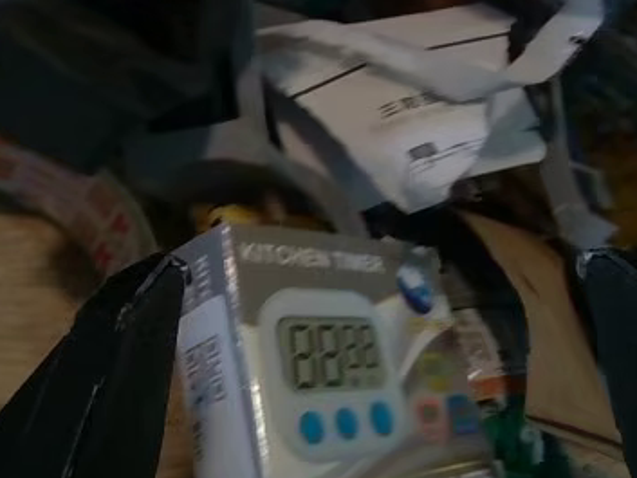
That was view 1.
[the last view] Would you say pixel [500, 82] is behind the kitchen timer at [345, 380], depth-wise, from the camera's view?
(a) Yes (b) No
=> (a)
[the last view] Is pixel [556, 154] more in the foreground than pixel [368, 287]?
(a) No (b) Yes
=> (a)
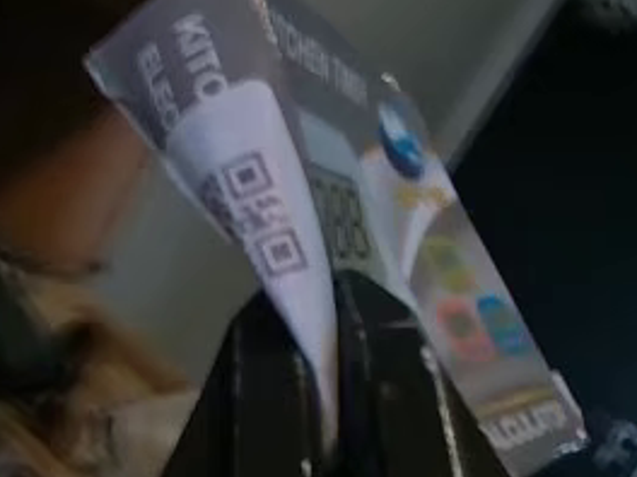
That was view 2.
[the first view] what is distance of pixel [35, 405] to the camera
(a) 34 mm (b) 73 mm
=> (b)
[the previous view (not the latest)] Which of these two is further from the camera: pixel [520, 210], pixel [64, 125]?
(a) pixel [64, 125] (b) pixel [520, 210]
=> (b)
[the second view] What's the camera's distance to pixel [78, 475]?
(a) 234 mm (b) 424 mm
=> (b)
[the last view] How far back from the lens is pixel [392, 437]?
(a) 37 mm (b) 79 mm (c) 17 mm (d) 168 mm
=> (b)
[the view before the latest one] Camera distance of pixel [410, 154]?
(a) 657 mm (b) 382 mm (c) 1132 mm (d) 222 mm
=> (d)
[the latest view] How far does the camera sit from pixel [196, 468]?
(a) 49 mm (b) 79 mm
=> (b)
